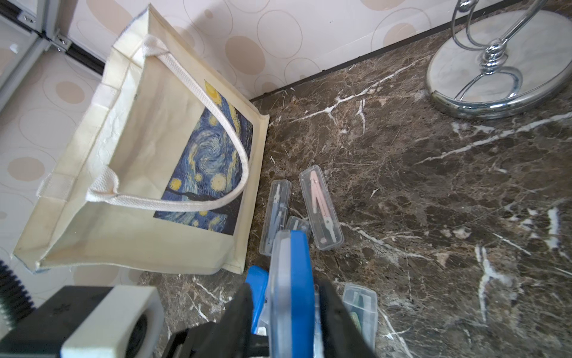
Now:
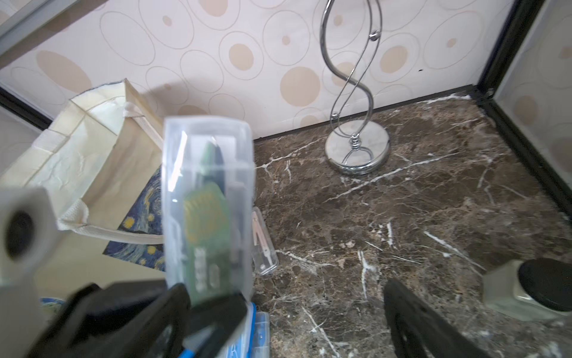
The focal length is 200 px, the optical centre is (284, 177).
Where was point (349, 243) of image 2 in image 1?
[460, 232]
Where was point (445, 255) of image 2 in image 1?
out of view
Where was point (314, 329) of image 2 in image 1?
[390, 335]
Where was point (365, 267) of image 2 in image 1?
[489, 274]
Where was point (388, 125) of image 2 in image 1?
out of view
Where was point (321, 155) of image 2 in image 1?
[417, 88]
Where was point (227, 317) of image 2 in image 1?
moved
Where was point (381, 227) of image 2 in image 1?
[532, 214]
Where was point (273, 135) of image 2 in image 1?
[341, 64]
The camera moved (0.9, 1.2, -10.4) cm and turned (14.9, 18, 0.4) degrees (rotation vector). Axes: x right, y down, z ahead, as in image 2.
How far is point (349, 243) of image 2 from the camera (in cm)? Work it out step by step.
In image 1: (460, 232)
Lens distortion: small
Corrected for the turn = (460, 232) rotated by (-14.9, -18, -0.4) degrees = (382, 275)
Parallax in x = 382 − 349 = 33 px
Pixels from centre = 382 − 284 = 98 px
Depth = (focal length × move right − pixels from centre × move ahead) / parallax = (200 × 0.9 − 98 × (-10.4)) / 33 = (180 − (-1019.2)) / 33 = 1199.2 / 33 = 36.3 cm
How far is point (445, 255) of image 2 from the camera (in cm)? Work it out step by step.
In image 1: out of view, so can't triangulate
Depth ≈ 31.3 cm
